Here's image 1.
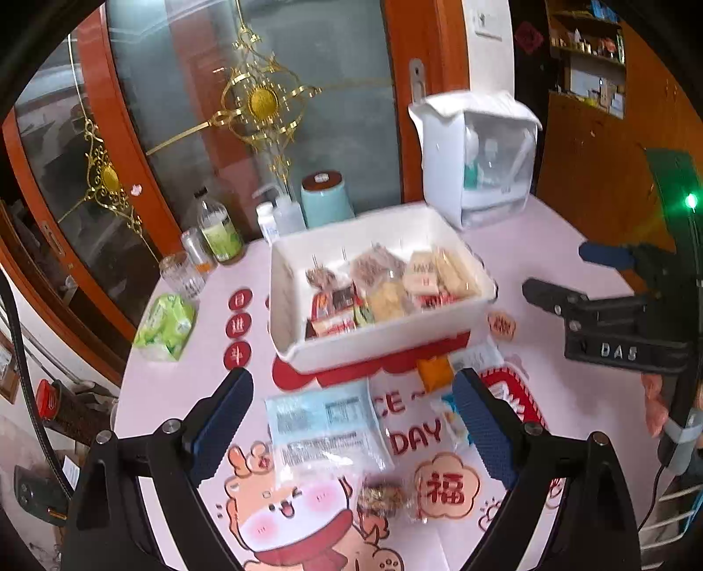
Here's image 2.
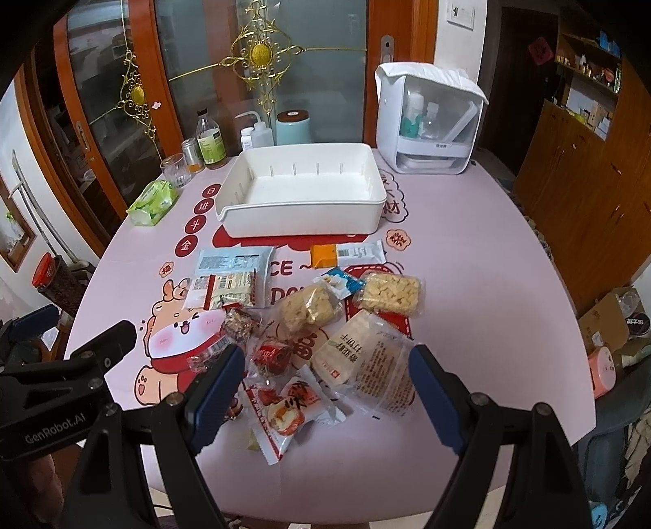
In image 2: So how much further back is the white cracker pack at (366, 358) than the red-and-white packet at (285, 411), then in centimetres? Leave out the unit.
6.5
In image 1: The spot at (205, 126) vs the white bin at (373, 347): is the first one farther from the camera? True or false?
true
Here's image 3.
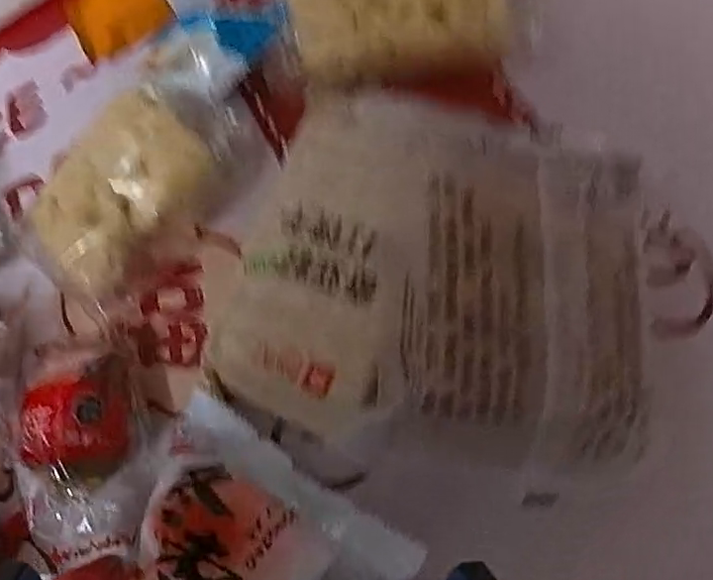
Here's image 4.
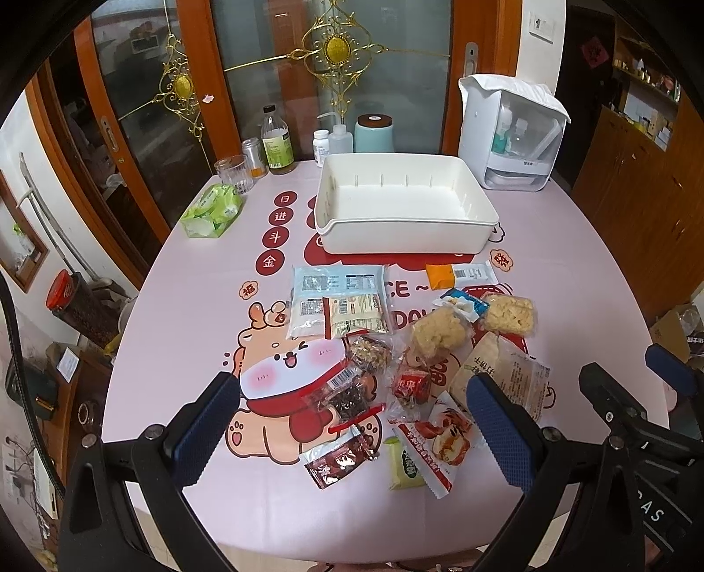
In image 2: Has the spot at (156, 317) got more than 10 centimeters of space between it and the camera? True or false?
true
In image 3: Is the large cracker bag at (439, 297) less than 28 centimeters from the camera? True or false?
true
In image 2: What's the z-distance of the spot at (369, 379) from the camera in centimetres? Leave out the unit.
26.6
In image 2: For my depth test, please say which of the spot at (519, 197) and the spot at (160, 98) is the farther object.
spot at (519, 197)
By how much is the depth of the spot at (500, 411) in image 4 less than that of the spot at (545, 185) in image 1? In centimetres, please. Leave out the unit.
158.4
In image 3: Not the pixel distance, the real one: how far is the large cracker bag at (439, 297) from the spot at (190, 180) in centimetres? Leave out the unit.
9.6
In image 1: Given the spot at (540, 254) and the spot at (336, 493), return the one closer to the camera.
spot at (336, 493)
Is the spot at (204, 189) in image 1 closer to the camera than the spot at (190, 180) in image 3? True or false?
false
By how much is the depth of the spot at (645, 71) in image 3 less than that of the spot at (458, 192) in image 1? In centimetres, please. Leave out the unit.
25.3
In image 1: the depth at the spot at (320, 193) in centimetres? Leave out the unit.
51.4
